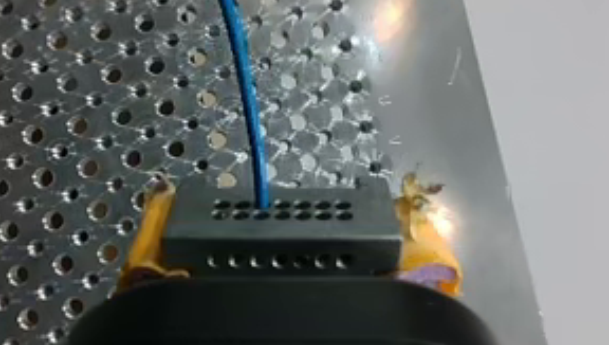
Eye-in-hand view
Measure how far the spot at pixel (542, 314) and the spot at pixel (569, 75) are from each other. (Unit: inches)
Somewhere around 4.6 in.
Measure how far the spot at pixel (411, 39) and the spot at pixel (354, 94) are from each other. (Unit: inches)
Somewhere around 1.5 in.
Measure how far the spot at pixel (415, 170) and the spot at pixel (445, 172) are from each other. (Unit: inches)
Somewhere around 0.6 in.
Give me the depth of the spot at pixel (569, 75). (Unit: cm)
Close to 31.6 cm.
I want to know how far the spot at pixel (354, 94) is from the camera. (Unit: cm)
That's 30.1 cm.
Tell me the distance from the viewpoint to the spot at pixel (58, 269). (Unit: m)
About 0.283 m from the camera.
